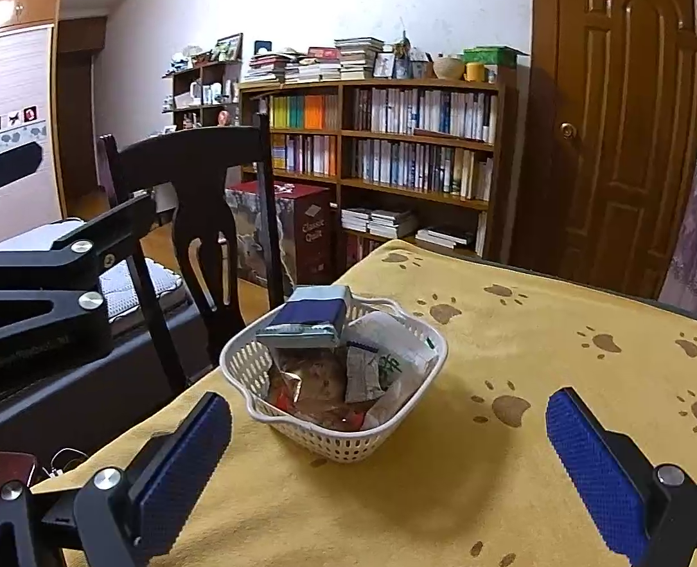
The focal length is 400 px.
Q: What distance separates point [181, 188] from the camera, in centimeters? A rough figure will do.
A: 75 centimeters, roughly.
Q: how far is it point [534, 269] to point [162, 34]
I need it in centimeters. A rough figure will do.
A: It comes to 391 centimeters.
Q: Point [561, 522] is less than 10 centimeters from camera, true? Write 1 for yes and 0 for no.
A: 0
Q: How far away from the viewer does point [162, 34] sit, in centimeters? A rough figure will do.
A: Around 305 centimeters.
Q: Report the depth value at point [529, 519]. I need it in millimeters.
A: I'd estimate 247 millimeters.
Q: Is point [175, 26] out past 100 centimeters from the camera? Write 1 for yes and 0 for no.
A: 1
